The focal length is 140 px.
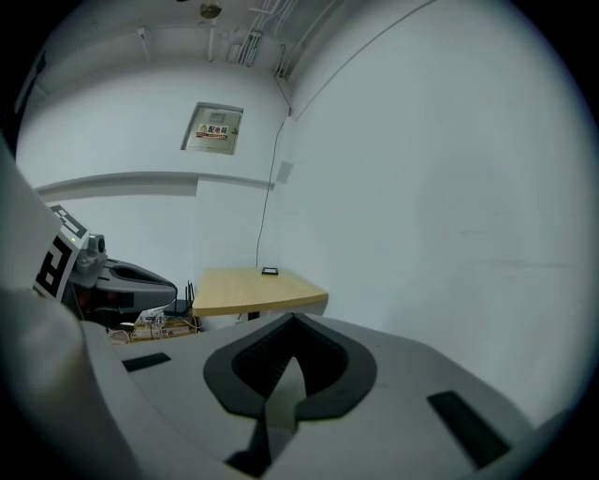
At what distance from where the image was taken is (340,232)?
0.65m

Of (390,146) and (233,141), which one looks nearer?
(390,146)

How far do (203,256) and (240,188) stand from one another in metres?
0.64

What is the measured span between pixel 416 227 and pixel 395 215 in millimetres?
82

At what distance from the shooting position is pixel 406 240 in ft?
1.25

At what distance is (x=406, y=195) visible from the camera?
1.242ft

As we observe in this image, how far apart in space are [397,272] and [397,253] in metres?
0.06

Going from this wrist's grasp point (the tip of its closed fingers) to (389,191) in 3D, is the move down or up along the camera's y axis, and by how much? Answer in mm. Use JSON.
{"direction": "up", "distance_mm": 223}

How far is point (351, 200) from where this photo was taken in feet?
1.94

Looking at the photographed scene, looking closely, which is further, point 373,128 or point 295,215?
point 295,215

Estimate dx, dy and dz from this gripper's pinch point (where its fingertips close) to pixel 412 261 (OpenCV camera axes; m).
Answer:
(0.354, 0.012, 0.255)

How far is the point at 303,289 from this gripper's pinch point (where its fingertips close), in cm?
65.1

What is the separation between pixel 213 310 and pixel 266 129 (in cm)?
147.7

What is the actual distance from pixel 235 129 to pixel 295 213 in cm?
97.3

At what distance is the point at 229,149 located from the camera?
1027mm

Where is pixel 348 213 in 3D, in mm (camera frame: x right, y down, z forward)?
(222, -119, 605)

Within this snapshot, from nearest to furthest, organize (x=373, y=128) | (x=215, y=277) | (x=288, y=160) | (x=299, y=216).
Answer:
(x=373, y=128) → (x=215, y=277) → (x=299, y=216) → (x=288, y=160)

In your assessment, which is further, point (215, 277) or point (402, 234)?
point (215, 277)

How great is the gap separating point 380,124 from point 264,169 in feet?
3.21

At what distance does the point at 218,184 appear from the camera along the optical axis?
1030 mm

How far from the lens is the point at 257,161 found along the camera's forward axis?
1.12 meters

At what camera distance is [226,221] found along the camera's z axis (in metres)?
1.09

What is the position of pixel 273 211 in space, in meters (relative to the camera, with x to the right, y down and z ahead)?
(-0.234, -0.264, 1.272)

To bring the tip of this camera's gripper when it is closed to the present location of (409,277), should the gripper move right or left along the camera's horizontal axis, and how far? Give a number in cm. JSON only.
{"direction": "right", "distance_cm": 35.1}

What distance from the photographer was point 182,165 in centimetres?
84.1

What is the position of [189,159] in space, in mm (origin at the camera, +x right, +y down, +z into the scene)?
(-874, -639, 863)

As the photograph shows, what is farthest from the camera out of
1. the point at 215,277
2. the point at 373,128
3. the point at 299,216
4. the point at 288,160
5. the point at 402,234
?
the point at 288,160
